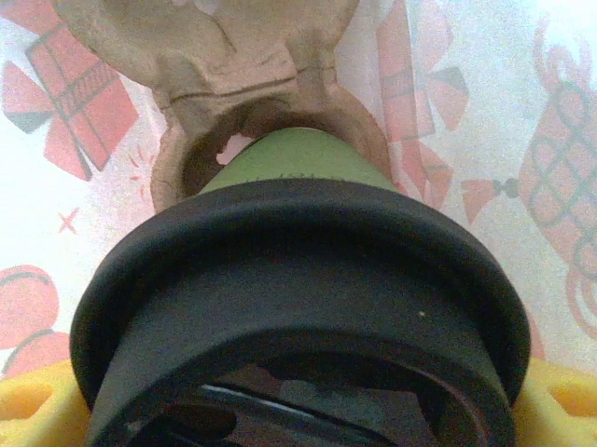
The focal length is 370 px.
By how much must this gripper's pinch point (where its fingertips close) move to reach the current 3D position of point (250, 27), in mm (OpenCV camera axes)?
(-18, -106, 35)

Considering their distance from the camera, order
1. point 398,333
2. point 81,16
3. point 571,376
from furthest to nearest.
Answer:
point 81,16, point 571,376, point 398,333

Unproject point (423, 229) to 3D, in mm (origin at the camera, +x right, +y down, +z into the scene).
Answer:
(19, 0, 57)

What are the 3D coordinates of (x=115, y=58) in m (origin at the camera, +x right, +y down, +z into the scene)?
(-0.061, -0.056, 0.120)

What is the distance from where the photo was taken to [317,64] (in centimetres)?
13.3

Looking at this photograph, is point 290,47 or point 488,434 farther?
point 290,47

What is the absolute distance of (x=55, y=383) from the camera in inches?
2.74

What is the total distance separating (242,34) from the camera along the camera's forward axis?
0.13 metres

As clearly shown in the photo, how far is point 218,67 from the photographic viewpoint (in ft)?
0.42

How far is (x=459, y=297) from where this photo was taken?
66 mm

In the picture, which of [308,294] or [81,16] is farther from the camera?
[81,16]

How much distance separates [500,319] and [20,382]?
0.09 metres

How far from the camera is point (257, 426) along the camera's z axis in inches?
2.63

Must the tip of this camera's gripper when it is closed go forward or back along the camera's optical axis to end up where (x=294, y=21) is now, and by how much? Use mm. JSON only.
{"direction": "forward", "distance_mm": 32}

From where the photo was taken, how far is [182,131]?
0.423 ft

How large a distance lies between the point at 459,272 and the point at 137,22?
0.12 meters

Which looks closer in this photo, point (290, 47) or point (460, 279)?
point (460, 279)

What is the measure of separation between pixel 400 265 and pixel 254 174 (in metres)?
0.04

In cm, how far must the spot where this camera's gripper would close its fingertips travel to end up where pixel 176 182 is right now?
7.9

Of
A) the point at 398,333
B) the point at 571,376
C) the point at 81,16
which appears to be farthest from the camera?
the point at 81,16

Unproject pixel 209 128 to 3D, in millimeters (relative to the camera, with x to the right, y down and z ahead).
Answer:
(-32, -35, 132)

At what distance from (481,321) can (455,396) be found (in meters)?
0.02

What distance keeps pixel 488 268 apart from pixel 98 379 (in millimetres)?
74

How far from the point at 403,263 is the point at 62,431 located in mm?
64

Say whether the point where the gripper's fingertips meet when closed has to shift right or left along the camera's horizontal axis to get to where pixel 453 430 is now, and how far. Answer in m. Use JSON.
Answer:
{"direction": "right", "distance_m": 0.024}

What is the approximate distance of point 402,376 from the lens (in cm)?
7.1

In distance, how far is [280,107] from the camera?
0.14m
